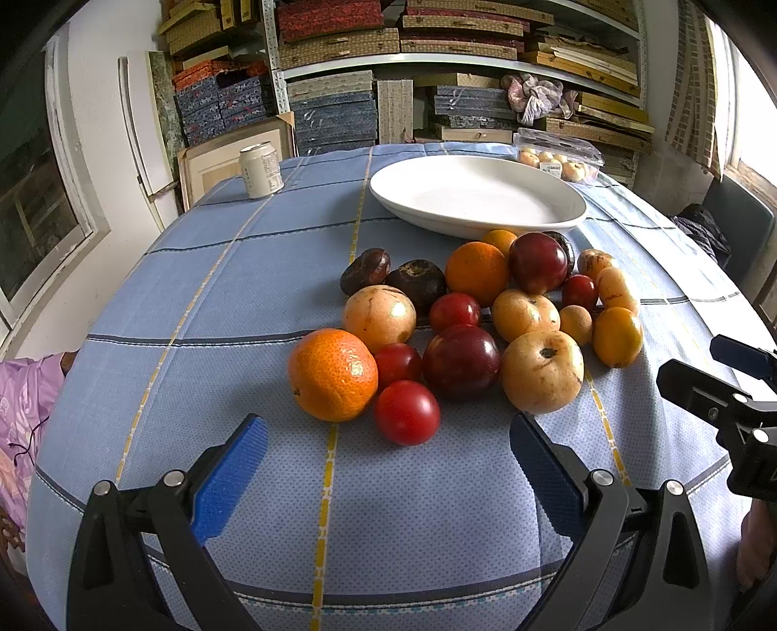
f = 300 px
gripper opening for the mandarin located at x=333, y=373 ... 1.7 inches
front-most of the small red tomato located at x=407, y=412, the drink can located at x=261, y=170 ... the small red tomato
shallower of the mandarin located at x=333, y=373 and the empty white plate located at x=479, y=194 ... the mandarin
